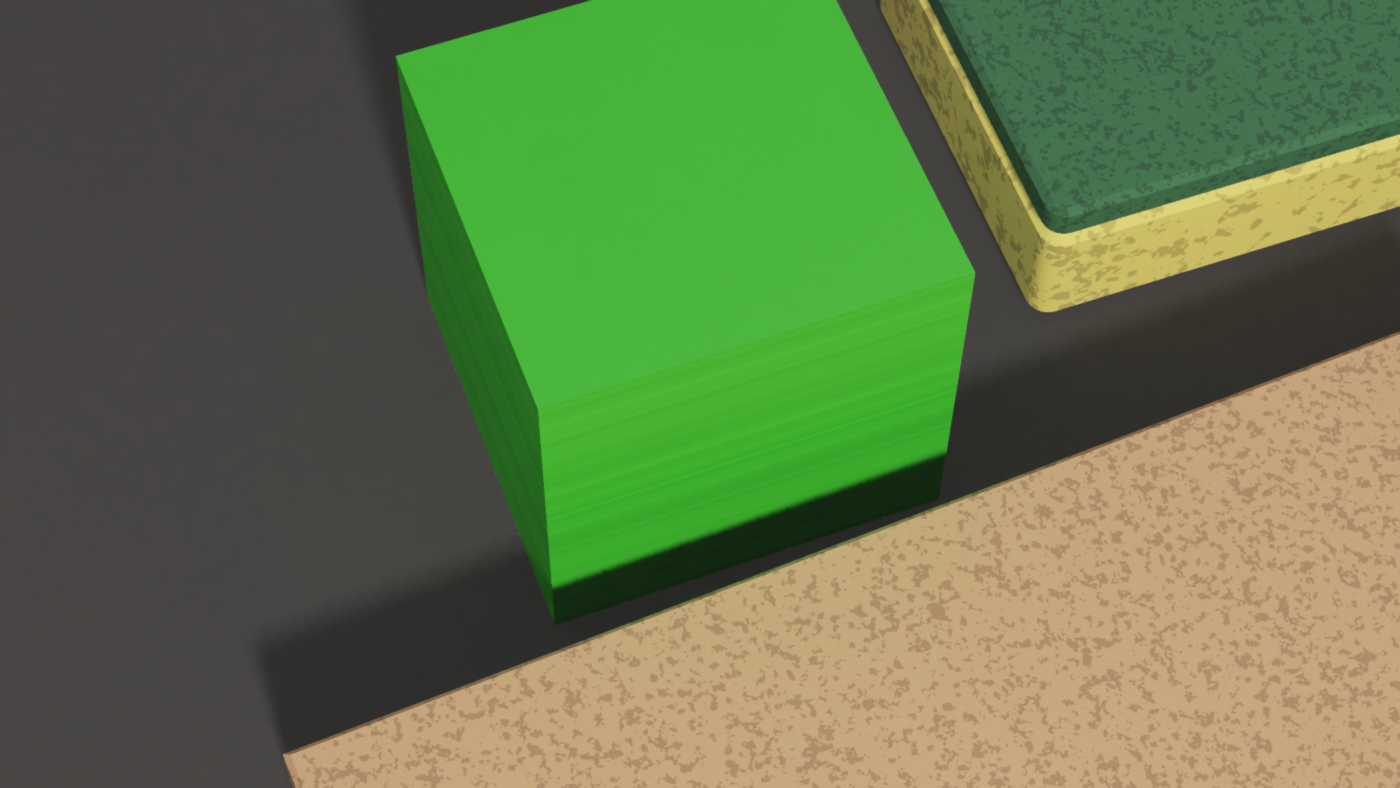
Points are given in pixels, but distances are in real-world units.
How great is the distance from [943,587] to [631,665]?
1.59 inches

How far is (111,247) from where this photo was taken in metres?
0.413

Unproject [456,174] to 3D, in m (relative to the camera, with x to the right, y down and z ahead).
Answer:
(-0.030, -0.027, 0.352)

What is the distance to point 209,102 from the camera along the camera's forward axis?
0.427m

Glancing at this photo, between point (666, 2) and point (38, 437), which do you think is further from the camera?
point (38, 437)

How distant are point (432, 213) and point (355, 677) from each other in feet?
0.204

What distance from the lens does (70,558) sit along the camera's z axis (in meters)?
0.386

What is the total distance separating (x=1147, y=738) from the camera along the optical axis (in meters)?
0.348

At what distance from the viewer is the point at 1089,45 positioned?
40.0 cm

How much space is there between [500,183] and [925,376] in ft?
0.194

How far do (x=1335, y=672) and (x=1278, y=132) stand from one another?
8.1cm

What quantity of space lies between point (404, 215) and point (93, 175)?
0.153ft

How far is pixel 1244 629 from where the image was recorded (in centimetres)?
35.6

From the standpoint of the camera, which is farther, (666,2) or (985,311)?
(985,311)

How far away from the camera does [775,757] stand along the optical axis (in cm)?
34.6

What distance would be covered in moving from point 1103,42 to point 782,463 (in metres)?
0.081

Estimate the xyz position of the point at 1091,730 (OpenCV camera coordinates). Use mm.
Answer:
(48, 41, 348)

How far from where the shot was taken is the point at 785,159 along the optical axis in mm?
353

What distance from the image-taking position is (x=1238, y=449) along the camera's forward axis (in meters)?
0.369

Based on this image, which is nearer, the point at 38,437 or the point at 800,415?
the point at 800,415

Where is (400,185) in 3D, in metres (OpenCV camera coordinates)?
(-0.044, -0.031, 0.419)
